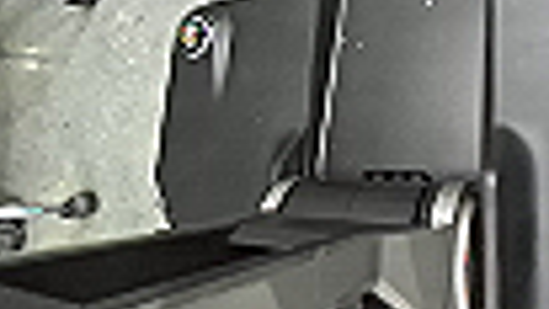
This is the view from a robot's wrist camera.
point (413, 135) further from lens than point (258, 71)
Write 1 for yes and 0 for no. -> 0
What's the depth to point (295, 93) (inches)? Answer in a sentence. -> Along the camera's viewing axis, point (295, 93) is 21.2 in out.
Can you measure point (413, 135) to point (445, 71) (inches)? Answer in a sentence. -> The actual distance between point (413, 135) and point (445, 71) is close to 2.9 in.
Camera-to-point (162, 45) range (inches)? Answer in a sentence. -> Point (162, 45) lies at roughly 42.4 in from the camera.
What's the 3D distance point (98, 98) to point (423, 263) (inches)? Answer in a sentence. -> The segment joining point (98, 98) and point (423, 263) has a length of 41.4 in.
